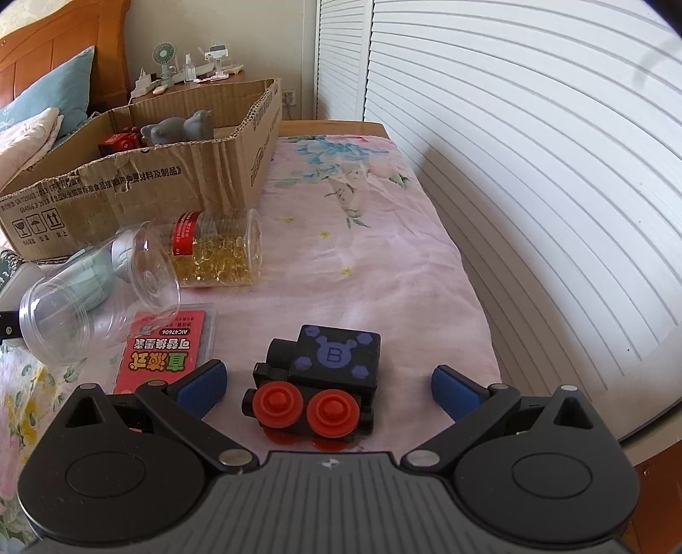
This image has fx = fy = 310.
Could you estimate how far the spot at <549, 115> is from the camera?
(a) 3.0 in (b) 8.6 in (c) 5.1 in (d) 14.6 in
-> (b) 8.6 in
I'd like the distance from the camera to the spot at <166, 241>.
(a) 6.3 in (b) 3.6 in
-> (a) 6.3 in
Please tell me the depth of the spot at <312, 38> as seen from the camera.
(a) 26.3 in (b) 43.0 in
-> (b) 43.0 in
